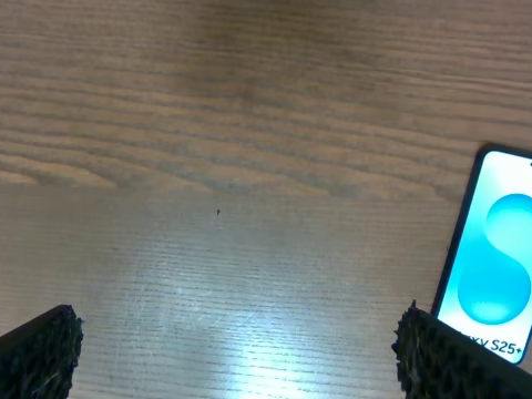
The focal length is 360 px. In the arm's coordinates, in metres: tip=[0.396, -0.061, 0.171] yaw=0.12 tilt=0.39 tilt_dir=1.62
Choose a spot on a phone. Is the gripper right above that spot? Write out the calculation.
Phone: at (523, 182)
Spot straight below the gripper: (234, 228)
Error right in the image ≈ 0.213 m
Error up in the image ≈ 0.037 m
Image right, in the arm's axes = (cos(yaw), sin(yaw)) = (cos(0.12), sin(0.12)) = (0.993, 0.120)
Image up, in the arm's axes = (-sin(yaw), cos(yaw)) = (-0.120, 0.993)
Move = error right * image right + error up * image up = 0.213 * (0.993, 0.120) + 0.037 * (-0.120, 0.993) = (0.207, 0.062) m
Goal = tip + move = (0.396, -0.061) + (0.207, 0.062) = (0.603, 0.001) m
Length of the move = sqrt(0.207^2 + 0.062^2) = 0.216 m
Lined up (within 0.02 m)? 0.216 >= 0.02, so no
